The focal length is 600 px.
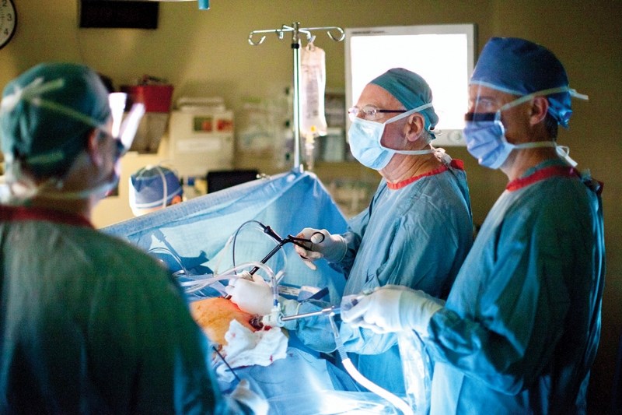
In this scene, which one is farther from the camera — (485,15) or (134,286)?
(485,15)

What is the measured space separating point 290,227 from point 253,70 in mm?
2225

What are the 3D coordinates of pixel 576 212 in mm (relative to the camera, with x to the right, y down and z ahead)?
(539, 11, 1228)

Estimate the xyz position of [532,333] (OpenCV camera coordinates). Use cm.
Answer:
(43, 25, 118)

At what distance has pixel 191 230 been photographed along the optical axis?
202 cm

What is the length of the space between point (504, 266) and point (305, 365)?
65cm

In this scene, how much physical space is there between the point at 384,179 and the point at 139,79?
260cm

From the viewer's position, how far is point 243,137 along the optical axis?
13.8 ft

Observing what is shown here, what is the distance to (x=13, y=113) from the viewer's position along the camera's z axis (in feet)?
3.16

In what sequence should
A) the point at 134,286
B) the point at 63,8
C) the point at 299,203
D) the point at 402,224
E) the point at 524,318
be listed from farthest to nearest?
the point at 63,8, the point at 299,203, the point at 402,224, the point at 524,318, the point at 134,286

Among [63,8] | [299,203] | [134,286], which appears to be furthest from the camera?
[63,8]

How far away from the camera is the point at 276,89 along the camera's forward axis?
4195 mm

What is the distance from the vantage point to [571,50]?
3.65 metres

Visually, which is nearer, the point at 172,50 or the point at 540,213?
the point at 540,213

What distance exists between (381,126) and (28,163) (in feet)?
3.48

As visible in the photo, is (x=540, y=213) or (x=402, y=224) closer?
(x=540, y=213)

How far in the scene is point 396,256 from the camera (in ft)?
5.22

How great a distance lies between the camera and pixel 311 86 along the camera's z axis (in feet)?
8.39

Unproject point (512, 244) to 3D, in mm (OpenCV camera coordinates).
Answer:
(409, 76, 1227)

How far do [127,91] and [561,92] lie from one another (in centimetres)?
322

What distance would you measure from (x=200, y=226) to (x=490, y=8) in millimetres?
2925

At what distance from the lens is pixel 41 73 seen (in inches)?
39.0

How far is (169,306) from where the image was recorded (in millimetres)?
958
